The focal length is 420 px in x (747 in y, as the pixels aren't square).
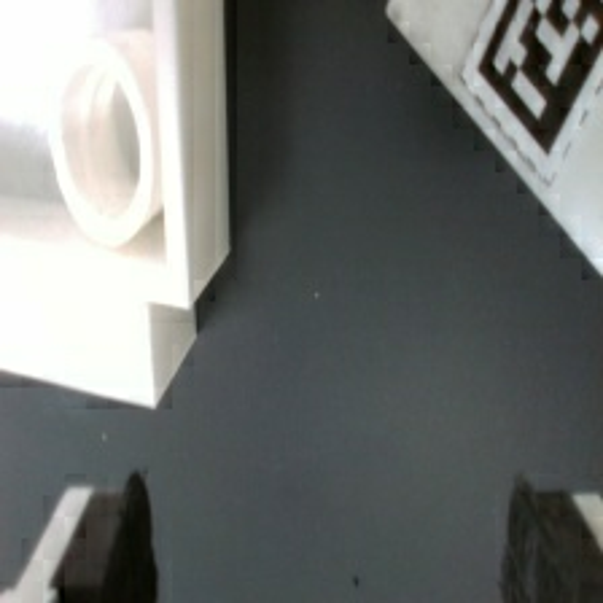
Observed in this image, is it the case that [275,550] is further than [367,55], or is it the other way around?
[275,550]

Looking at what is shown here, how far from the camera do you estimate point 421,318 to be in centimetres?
14.3

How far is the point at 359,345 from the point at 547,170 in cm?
6.9

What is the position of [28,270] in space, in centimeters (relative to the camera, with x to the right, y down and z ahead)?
(-9.0, -0.5, 13.9)

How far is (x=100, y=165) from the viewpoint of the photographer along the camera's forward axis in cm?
13.4

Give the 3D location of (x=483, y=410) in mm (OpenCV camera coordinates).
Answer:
(61, 22, 146)

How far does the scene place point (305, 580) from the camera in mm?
178

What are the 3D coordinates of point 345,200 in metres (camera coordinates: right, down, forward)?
(0.013, -0.018, 0.140)

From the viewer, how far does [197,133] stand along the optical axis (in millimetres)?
123

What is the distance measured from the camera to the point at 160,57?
4.29 inches

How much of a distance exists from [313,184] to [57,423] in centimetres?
13.2

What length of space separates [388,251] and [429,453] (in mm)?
46

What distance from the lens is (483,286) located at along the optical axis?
137 millimetres

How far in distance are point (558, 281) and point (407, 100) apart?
0.184ft

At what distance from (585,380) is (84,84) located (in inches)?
6.38

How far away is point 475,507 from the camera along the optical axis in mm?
154

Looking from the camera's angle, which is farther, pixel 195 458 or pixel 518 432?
pixel 195 458

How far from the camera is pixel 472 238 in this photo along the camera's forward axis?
5.28 inches

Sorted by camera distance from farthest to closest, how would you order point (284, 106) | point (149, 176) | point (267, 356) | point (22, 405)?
point (22, 405), point (267, 356), point (284, 106), point (149, 176)

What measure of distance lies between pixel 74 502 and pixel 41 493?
15.0 cm

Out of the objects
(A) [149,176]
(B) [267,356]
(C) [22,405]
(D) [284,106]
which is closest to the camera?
(A) [149,176]

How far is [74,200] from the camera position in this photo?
0.125 metres

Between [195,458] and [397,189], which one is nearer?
[397,189]
